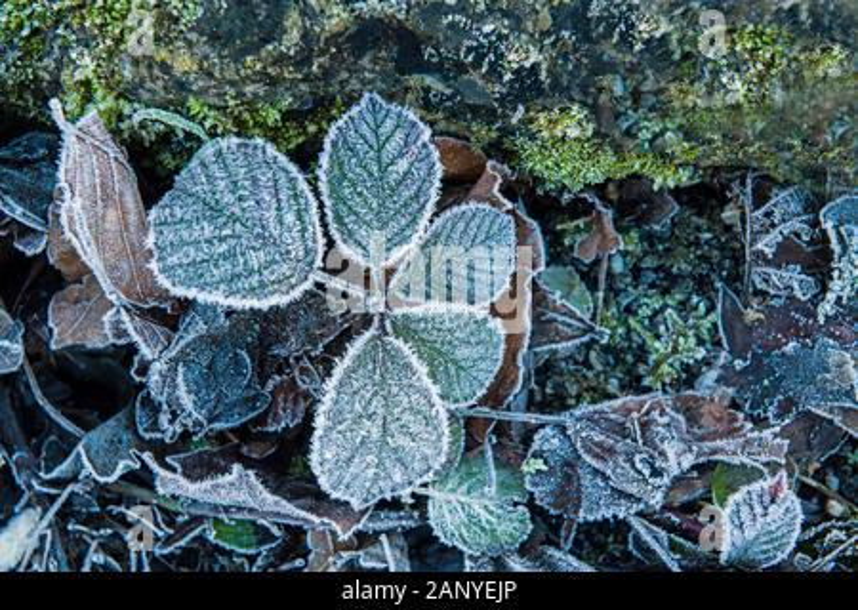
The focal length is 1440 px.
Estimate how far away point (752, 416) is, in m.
0.471
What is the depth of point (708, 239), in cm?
48.0
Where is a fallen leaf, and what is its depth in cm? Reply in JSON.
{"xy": [105, 212], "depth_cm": 43.1}
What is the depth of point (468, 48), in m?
0.419
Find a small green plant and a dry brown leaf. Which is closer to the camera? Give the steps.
Small green plant: pixel (279, 260), depth: about 41.1 cm
Dry brown leaf: pixel (515, 292), depth: about 45.2 cm
Depths: 41.1 < 45.2
Closer: small green plant
